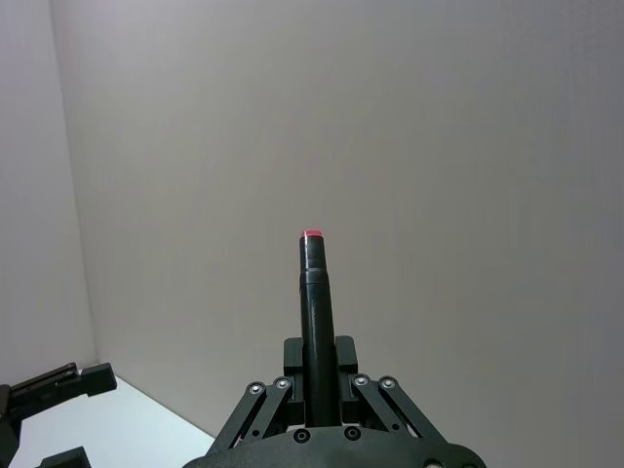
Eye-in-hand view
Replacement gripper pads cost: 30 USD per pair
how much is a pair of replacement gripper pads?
30 USD
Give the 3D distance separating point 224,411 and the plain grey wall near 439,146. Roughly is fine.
About 40 cm
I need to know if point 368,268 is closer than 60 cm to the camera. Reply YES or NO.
YES
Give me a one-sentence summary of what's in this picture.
A black robot gripper holds a dark pen-like object with a red tip in front of plain grey walls, with part of another black mechanism and a white surface at the lower left.
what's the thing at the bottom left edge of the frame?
part of a black mechanical device, maybe another gripper
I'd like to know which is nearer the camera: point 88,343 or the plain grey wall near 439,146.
The plain grey wall near 439,146
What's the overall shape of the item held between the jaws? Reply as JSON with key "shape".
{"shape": "long thin cylinder"}
